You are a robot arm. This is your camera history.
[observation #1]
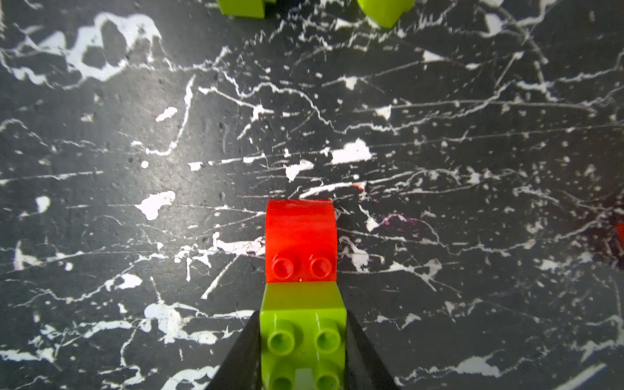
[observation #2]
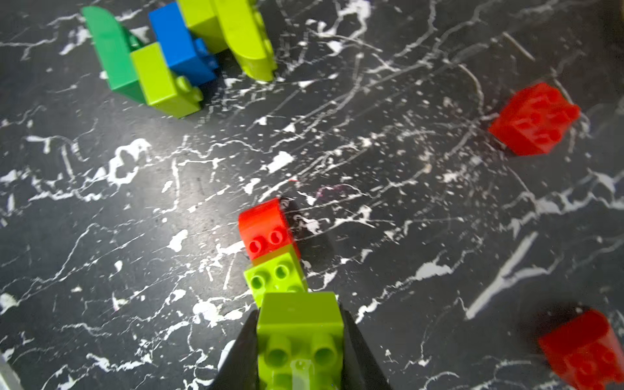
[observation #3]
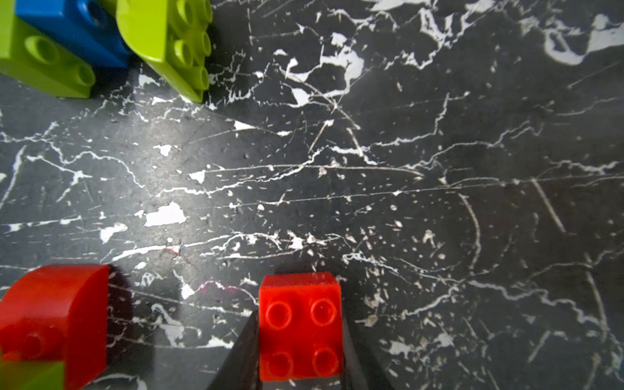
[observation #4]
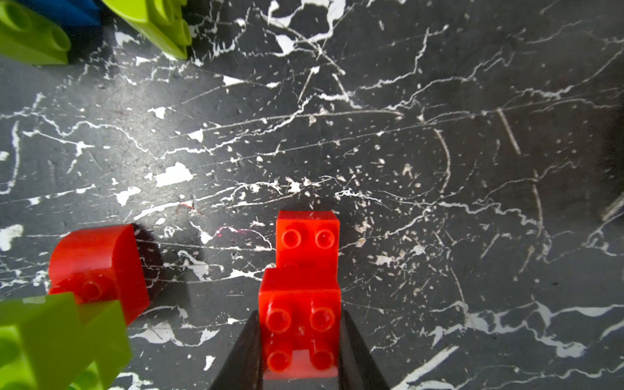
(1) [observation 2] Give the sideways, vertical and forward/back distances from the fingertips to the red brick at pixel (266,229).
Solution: 27 mm left, then 2 mm up, then 64 mm forward
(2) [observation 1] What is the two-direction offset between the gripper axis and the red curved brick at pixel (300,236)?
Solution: 2 mm left, then 32 mm up
